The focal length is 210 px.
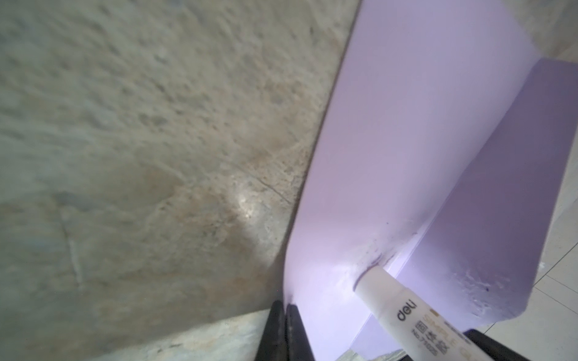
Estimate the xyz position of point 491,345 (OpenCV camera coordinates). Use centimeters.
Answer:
(9.1, 6.9, 9.2)

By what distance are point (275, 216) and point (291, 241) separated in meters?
0.01

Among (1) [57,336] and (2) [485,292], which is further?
(2) [485,292]

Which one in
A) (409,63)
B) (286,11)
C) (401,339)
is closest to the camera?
(286,11)

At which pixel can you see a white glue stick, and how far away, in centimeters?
(397,303), 10.7 centimeters

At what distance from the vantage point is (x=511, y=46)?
8.7cm

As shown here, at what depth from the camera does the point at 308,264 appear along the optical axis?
3.61 inches

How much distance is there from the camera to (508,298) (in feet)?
0.38

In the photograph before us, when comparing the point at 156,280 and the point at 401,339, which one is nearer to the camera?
the point at 156,280

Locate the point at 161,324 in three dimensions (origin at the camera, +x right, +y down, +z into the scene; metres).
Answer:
(-0.045, 0.048, 0.067)

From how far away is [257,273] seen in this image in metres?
0.08

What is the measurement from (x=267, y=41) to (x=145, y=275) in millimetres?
67

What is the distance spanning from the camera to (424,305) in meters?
0.10

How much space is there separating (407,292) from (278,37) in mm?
124

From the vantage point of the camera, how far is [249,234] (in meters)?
0.07

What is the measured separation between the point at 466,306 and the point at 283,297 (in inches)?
4.60

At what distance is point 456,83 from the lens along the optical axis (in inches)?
3.20

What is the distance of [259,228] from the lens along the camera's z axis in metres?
0.07
